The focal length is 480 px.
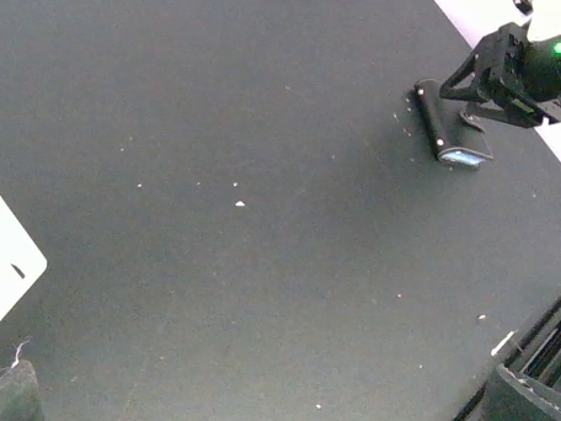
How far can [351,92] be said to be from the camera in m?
0.52

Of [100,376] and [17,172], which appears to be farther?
[17,172]

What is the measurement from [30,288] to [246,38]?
320mm

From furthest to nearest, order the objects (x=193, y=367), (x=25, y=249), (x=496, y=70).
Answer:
(x=496, y=70)
(x=193, y=367)
(x=25, y=249)

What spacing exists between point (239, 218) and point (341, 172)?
12.6 centimetres

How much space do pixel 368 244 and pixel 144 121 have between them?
21.5 cm

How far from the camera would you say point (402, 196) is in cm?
48.1

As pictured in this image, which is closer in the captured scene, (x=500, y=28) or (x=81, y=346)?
(x=81, y=346)

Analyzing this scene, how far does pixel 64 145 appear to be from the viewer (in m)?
0.34

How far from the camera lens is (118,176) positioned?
34.4 centimetres

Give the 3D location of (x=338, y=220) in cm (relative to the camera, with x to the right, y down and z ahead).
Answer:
(5.1, 0.9, 42.5)

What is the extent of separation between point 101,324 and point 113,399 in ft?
0.15

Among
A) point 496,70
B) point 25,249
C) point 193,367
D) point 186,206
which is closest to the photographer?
point 25,249

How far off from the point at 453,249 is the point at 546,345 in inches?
5.33

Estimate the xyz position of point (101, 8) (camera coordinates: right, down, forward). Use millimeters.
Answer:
(-154, -174, 414)

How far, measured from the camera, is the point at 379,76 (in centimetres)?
56.3

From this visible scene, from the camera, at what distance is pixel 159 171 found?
1.187ft

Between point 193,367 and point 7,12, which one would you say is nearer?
point 193,367

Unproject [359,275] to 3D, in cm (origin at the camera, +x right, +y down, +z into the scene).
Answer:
(6.6, 5.4, 40.7)

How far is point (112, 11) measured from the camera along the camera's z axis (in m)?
0.42

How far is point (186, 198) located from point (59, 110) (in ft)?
0.37

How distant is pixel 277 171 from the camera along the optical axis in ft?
1.37

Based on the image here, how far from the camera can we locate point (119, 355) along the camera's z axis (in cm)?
28.7
